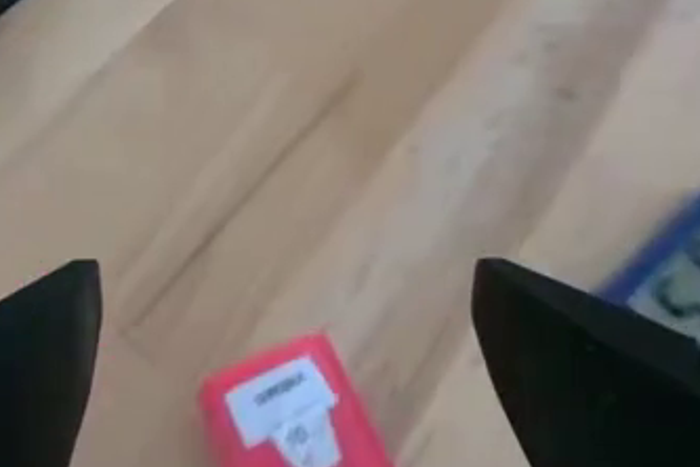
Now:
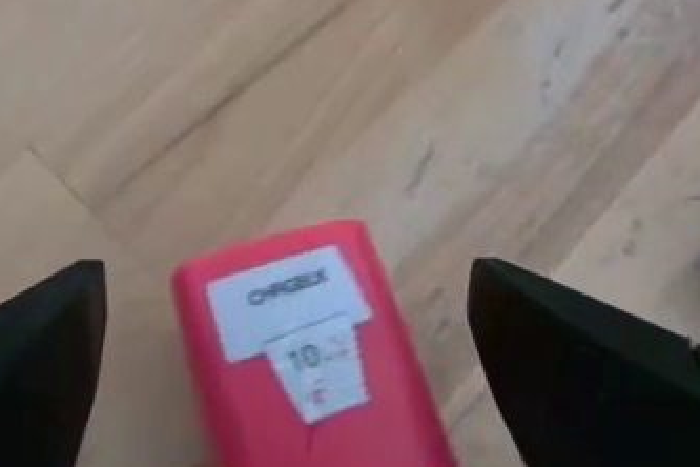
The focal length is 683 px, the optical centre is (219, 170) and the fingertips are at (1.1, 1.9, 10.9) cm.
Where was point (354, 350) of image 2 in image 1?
[328, 426]
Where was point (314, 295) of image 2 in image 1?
[297, 392]
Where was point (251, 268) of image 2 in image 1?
[253, 379]
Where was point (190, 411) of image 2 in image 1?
out of view
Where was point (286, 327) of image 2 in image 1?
[282, 417]
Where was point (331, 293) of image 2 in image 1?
[308, 389]
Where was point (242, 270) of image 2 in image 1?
[248, 381]
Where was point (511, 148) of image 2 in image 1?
[424, 250]
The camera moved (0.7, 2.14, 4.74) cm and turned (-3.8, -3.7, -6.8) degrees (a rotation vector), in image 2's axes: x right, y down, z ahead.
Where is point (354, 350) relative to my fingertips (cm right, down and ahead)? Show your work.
Same point in image 1: (328, 426)
Lens distortion: small
Corrected for the turn = (328, 426) rotated by (3.8, 3.7, 6.8) degrees = (342, 392)
Shift in y = 392 - 350 = 42 px
Pixels from centre = 392 - 170 = 222 px
Depth = (focal length * move down - pixels from centre * move ahead) / shift = (683 * 2.14 - 222 * 4.74) / 42 = (1461.62 - 1052.28) / 42 = 409.34 / 42 = 9.7 cm
Right of the camera = (x - centre x) * depth / focal length = (354 - 219) * 9.7 / 683 = 1.9 cm
Down from the camera = (y - centre y) * depth / focal length = (350 - 170) * 9.7 / 683 = 2.6 cm
From the fingertips = (right, down, depth) - fingertips = (1.9, 2.6, 9.7) - (1.1, 1.9, 10.9) = (0.8, 0.7, -1.2) cm
Is that point where the fingertips would close? yes
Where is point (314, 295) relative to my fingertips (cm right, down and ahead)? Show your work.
Same point in image 1: (297, 392)
Lens distortion: small
Corrected for the turn = (297, 392) rotated by (3.8, 3.7, 6.8) degrees = (316, 355)
Shift in y = 355 - 295 = 60 px
Pixels from centre = 355 - 170 = 185 px
Depth = (focal length * move down - pixels from centre * move ahead) / shift = (683 * 2.14 - 185 * 4.74) / 60 = (1461.62 - 876.9) / 60 = 584.72 / 60 = 9.7 cm
Right of the camera = (x - centre x) * depth / focal length = (314 - 219) * 9.7 / 683 = 1.3 cm
Down from the camera = (y - centre y) * depth / focal length = (295 - 170) * 9.7 / 683 = 1.8 cm
From the fingertips = (right, down, depth) - fingertips = (1.3, 1.8, 9.7) - (1.1, 1.9, 10.9) = (0.2, -0.1, -1.2) cm
Is that point where the fingertips would close? yes
